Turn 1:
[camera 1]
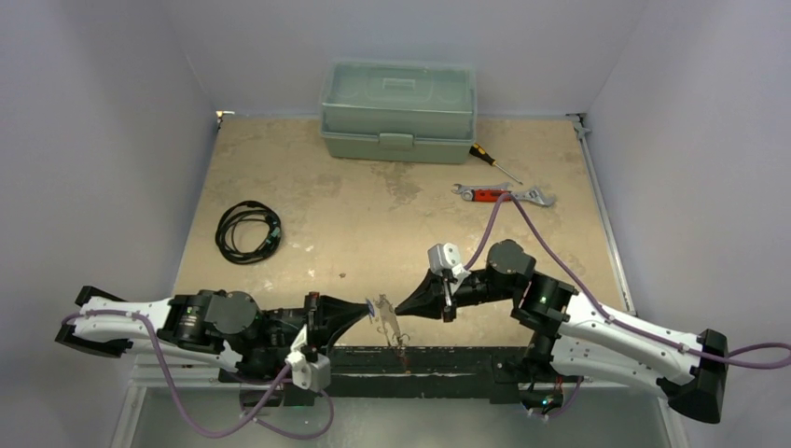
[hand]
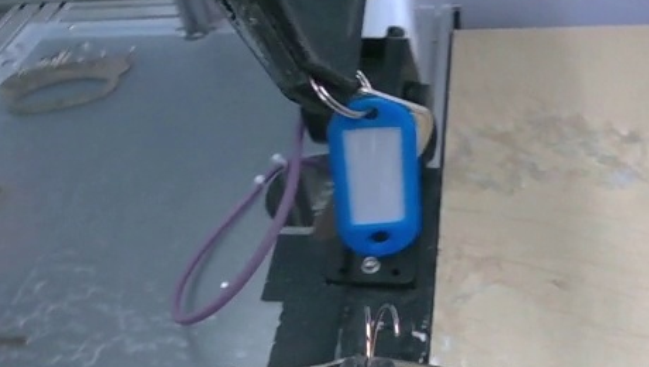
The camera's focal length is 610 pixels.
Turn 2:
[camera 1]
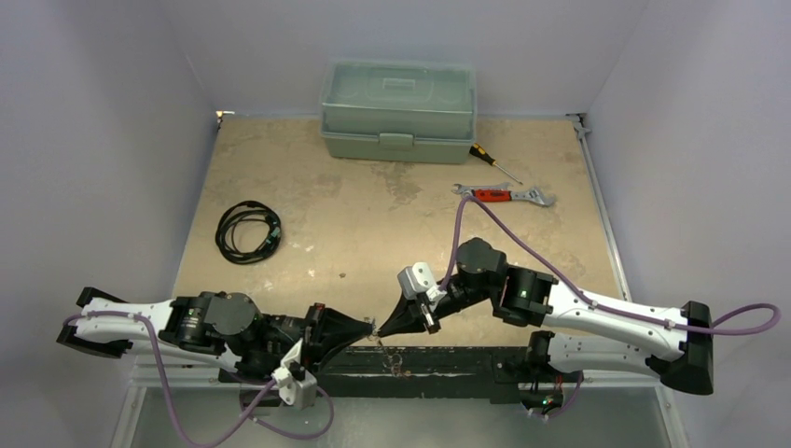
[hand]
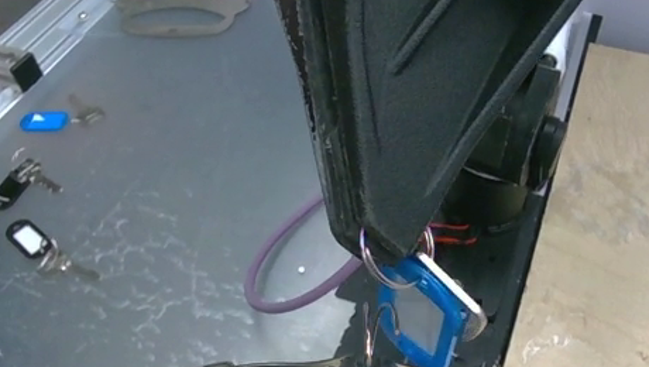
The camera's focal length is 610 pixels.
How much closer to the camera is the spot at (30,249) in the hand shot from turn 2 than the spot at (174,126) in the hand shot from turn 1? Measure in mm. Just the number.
139
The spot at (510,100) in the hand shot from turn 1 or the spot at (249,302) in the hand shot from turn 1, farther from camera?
spot at (510,100) in the hand shot from turn 1
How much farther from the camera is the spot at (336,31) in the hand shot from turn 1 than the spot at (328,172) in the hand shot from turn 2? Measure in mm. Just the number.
22
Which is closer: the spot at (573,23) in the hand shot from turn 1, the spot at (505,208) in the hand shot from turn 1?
spot at (505,208) in the hand shot from turn 1
